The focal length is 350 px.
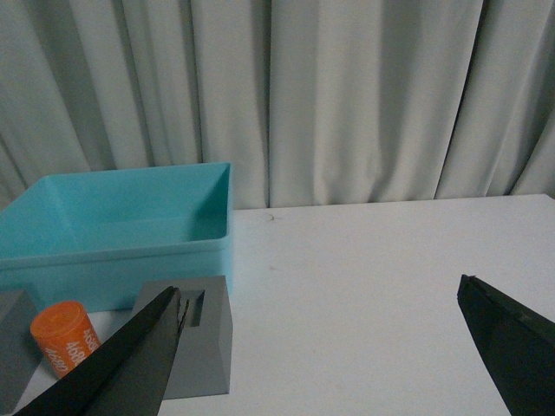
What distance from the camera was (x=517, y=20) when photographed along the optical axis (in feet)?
1.587

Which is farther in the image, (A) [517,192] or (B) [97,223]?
(A) [517,192]

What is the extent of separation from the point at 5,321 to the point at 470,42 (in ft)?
2.205

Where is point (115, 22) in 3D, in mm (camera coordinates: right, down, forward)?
(-229, -268, 483)

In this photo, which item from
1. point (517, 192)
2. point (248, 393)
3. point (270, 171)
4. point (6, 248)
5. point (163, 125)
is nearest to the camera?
point (248, 393)

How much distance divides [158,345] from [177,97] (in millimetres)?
512

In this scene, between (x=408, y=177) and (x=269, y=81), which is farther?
(x=408, y=177)

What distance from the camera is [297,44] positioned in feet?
1.604

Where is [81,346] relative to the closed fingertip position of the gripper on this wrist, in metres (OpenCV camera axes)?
(-0.202, 0.110, 0.238)

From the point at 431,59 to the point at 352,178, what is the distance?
22.6 cm

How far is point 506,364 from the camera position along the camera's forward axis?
0.082 meters

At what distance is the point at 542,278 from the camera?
47.9cm

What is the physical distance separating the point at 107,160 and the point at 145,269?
0.912ft

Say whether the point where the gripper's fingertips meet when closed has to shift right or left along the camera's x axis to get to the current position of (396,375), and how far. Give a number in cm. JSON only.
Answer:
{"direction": "right", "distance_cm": 11.7}

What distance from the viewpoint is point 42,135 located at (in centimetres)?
55.5

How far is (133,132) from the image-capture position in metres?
0.564

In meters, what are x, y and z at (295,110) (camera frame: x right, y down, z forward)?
(0.027, -0.160, 0.544)

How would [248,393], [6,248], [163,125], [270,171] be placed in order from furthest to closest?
[270,171] > [163,125] > [6,248] > [248,393]

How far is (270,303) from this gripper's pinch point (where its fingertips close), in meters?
0.367

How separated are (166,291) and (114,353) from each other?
24 mm

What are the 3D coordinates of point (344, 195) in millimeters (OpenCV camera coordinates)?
(127, -32, 660)

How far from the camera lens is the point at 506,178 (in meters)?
0.662

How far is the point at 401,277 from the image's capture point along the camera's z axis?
0.489 meters

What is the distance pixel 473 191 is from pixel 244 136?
449mm

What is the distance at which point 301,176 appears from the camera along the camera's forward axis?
0.622 m

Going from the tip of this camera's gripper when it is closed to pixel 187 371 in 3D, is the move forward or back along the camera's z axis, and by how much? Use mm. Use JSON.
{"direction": "forward", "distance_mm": 223}
